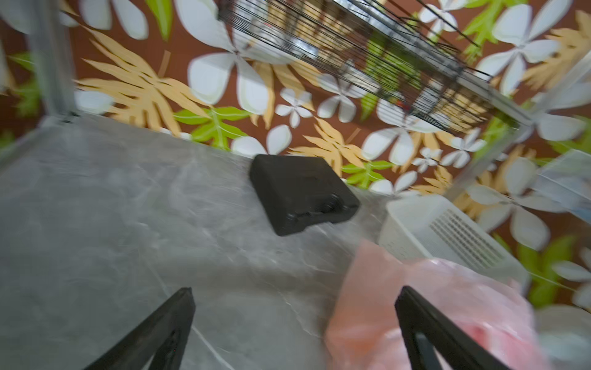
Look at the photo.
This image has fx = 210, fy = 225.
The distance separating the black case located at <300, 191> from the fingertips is 346 mm.
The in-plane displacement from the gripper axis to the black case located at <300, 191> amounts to 14 mm to the right and 126 mm down.
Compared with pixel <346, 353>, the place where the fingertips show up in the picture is higher.
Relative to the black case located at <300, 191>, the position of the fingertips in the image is lower.
